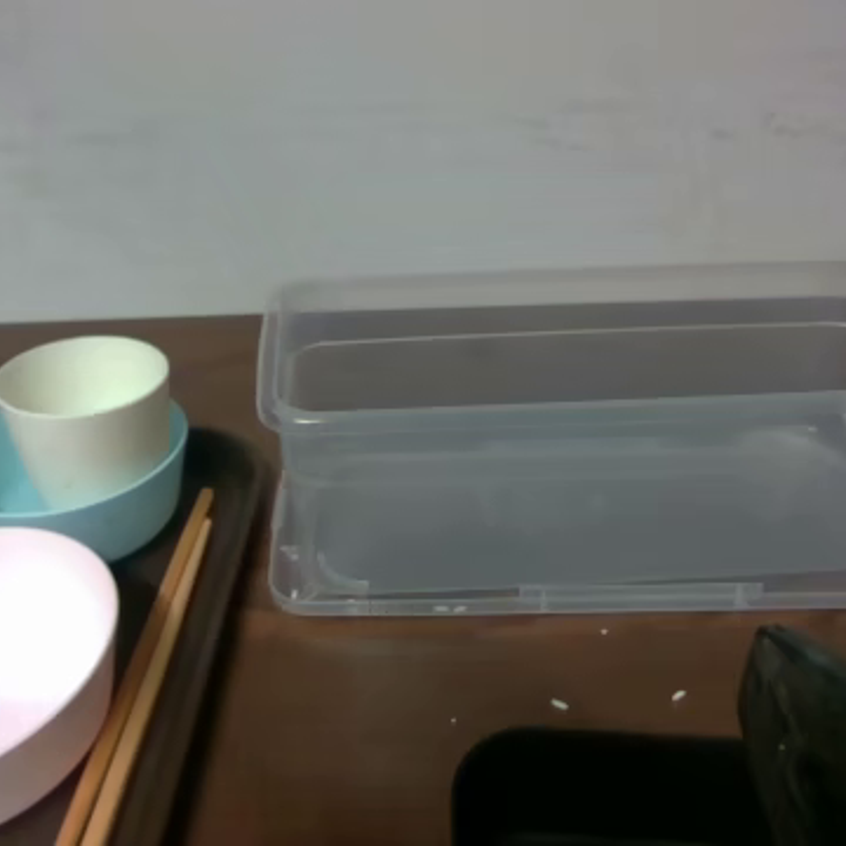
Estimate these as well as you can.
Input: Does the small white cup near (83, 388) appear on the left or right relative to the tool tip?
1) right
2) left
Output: 2
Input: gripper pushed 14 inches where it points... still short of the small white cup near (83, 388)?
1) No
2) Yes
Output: 1
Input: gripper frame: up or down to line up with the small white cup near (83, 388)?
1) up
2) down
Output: 2
